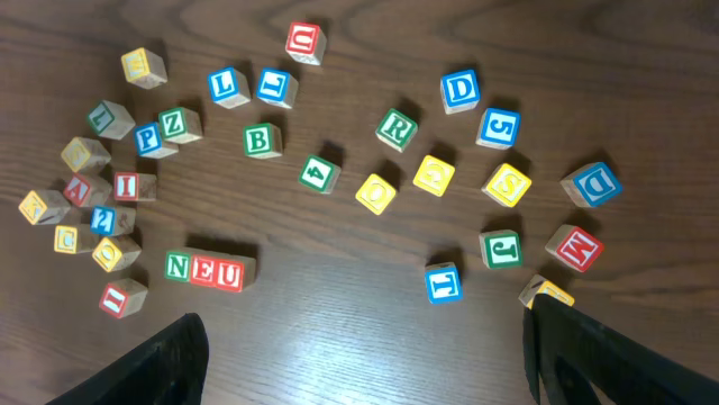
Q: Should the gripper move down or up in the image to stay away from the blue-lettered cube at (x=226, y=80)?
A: down
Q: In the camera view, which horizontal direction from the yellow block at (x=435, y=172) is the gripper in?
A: left
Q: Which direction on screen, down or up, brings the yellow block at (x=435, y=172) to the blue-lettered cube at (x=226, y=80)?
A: up
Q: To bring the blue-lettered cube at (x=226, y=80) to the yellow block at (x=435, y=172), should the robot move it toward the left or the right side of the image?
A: right
